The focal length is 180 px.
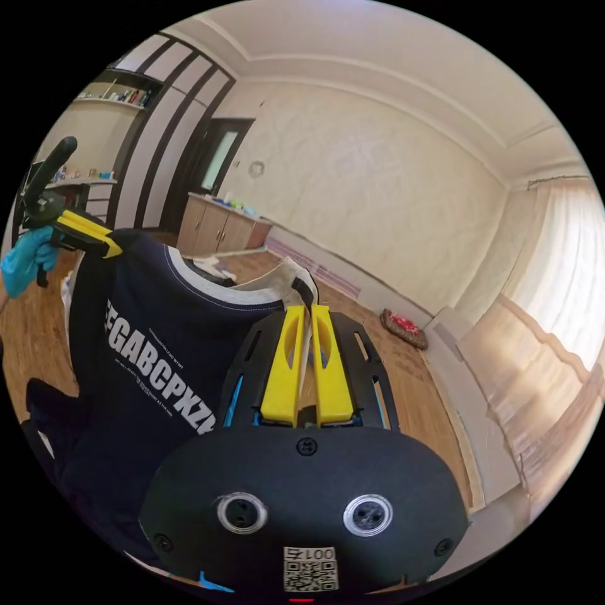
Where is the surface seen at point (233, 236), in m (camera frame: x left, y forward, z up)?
(0.758, 1.731, 0.770)

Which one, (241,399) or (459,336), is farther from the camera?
(459,336)

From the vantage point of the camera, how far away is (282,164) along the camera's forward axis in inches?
69.40

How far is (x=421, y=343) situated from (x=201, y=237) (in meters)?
2.757

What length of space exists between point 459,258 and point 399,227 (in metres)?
0.867

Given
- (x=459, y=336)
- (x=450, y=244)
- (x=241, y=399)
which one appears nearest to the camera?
(x=241, y=399)

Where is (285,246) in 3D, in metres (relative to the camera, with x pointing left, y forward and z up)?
(0.222, 2.027, 0.723)

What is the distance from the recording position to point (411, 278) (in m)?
1.805

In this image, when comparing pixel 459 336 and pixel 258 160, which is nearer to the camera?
pixel 459 336

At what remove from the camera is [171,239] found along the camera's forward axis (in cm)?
214.0

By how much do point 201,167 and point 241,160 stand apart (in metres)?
0.840

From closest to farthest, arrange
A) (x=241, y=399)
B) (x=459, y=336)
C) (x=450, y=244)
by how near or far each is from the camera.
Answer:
1. (x=241, y=399)
2. (x=459, y=336)
3. (x=450, y=244)

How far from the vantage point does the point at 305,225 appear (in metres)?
1.928

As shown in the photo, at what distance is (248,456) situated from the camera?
41mm

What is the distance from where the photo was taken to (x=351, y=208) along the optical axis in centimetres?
175.4

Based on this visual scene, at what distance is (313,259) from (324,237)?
0.280 metres

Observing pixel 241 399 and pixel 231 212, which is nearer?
pixel 241 399

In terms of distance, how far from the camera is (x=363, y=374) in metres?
0.071

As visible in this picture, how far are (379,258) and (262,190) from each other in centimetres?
165.2

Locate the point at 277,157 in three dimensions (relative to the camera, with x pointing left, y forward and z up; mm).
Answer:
(331, 1747, 1893)

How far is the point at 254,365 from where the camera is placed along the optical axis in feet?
0.244

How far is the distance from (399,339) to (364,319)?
0.425 meters

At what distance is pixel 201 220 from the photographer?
1.750 metres
